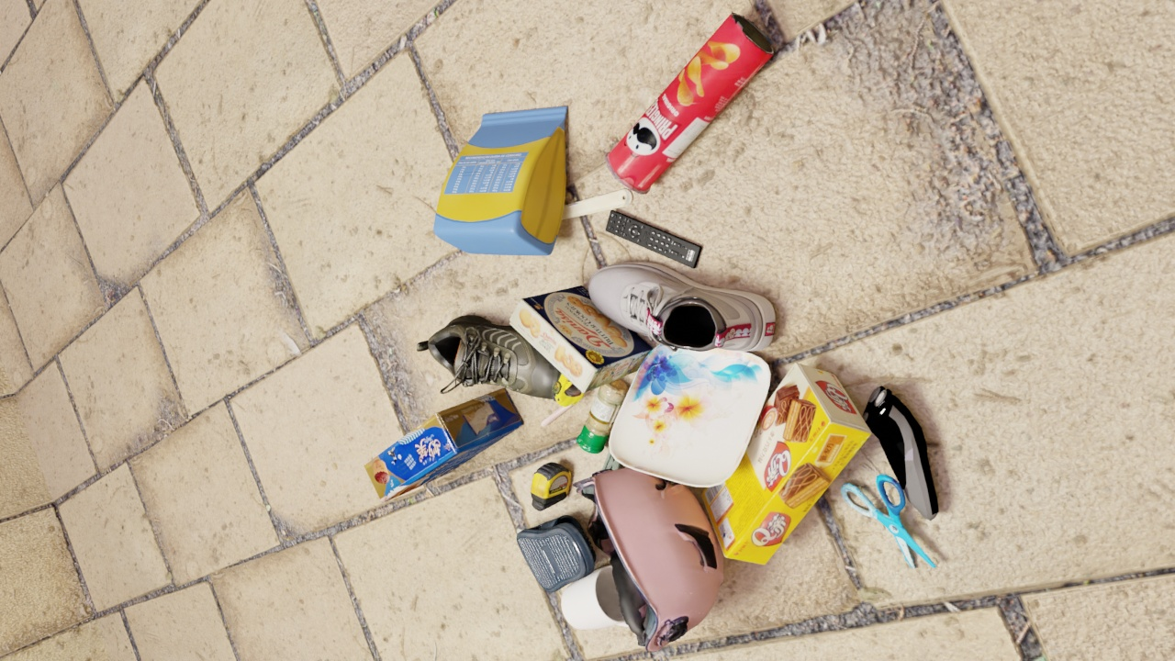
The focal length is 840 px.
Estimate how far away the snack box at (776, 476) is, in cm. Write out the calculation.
Edge pixels: (844, 386), (720, 542)
True size across the view ≈ 23.8 cm
Apparent size = √((844 - 720)² + (542 - 386)²) = 199 px
Depth = focal length × true size / apparent size = 840 × 23.8 / 199 = 100.5 cm
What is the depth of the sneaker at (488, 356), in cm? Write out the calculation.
Edge pixels: (418, 350), (544, 357)
True size across the view ≈ 18.4 cm
Apparent size = √((544 - 418)² + (357 - 350)²) = 126 px
Depth = focal length × true size / apparent size = 840 × 18.4 / 126 = 122.7 cm
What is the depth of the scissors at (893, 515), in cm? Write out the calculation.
Edge pixels: (849, 482), (934, 568)
True size across the view ≈ 13.9 cm
Apparent size = √((934 - 849)² + (568 - 482)²) = 121 px
Depth = focal length × true size / apparent size = 840 × 13.9 / 121 = 96.5 cm
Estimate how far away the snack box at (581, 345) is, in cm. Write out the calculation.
Edge pixels: (530, 297), (622, 377)
True size across the view ≈ 16.2 cm
Apparent size = √((622 - 530)² + (377 - 297)²) = 122 px
Depth = focal length × true size / apparent size = 840 × 16.2 / 122 = 111.5 cm
